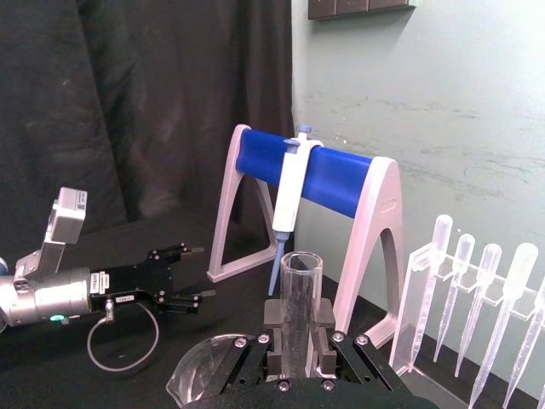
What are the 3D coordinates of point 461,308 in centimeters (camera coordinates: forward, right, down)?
(76.5, 43.7, 23.7)

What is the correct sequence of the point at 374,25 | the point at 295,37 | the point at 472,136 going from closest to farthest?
the point at 472,136 < the point at 374,25 < the point at 295,37

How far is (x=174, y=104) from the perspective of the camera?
32.12 inches

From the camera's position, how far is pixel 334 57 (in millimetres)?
832

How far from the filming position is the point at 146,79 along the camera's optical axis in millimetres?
761

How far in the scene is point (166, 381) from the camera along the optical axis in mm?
429

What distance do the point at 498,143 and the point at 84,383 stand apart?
76.4 cm

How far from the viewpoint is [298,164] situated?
41.9cm

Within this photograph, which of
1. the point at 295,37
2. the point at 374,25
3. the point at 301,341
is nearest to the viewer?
the point at 301,341

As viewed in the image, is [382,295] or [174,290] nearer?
[174,290]

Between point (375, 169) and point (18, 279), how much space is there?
0.395m

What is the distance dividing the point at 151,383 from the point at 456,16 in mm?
774

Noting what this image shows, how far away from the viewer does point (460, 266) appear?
32.3 cm

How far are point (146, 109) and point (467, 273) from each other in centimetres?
72.7

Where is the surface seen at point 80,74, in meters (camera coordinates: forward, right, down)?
(0.670, -0.386, -0.263)

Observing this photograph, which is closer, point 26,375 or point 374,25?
point 26,375

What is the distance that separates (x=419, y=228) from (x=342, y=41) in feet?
1.584

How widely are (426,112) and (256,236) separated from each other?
45.3 centimetres

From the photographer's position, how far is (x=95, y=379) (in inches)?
16.89

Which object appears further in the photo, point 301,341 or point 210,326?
point 210,326

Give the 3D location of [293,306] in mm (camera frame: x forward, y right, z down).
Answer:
(141, 9, 43)

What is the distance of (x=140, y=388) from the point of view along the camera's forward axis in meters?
0.418

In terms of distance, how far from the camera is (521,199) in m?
0.611
